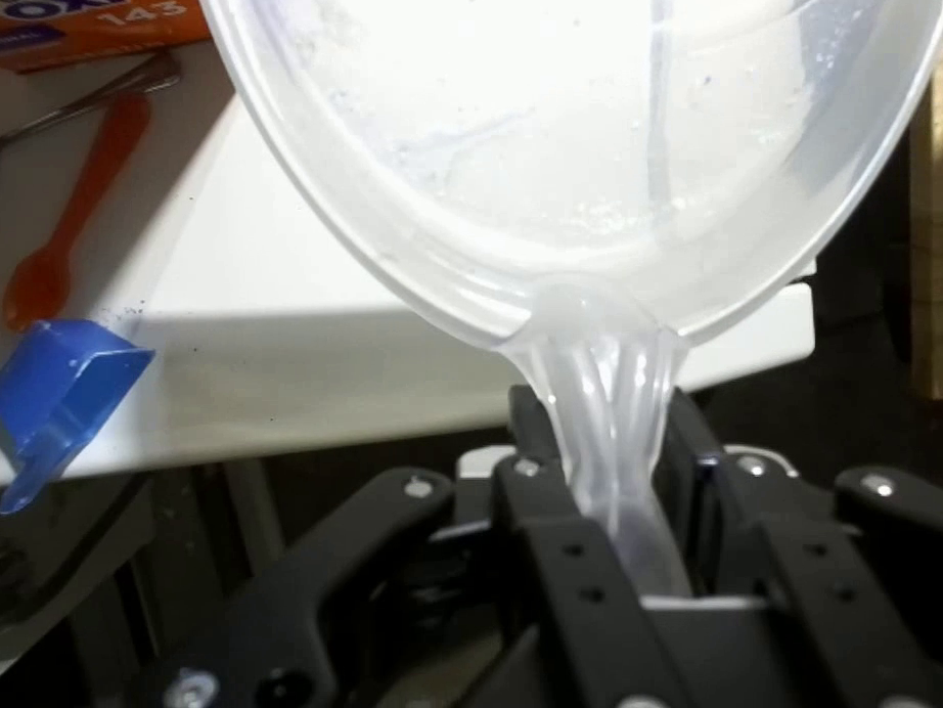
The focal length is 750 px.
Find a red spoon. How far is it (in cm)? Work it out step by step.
Location: (37, 290)
Edge pixels: (18, 332), (128, 95)
Span in the image = √((128 - 18)² + (332 - 95)²) = 261 px
Real span ≈ 15.8 cm
Distance = focal length · real span / span in the image = 750 · 15.8 / 261 = 45.4 cm
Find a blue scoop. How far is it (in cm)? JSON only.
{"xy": [70, 373], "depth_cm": 41.1}
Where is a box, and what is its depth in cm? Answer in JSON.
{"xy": [29, 20], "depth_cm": 36.0}
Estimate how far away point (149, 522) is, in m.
1.28
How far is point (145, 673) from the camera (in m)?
0.08
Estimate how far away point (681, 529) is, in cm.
14.8
